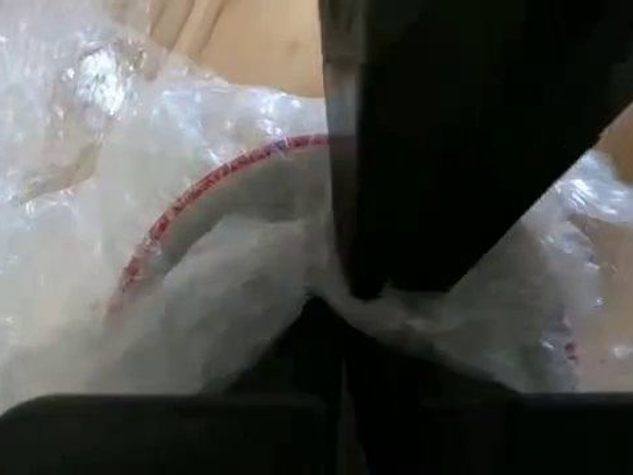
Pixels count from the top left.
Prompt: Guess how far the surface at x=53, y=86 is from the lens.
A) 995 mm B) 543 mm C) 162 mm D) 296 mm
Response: C

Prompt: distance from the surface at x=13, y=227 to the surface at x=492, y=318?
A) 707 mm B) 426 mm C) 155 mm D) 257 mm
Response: C

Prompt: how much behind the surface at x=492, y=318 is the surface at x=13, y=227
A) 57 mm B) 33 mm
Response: A

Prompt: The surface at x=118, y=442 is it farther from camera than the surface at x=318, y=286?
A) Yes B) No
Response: B

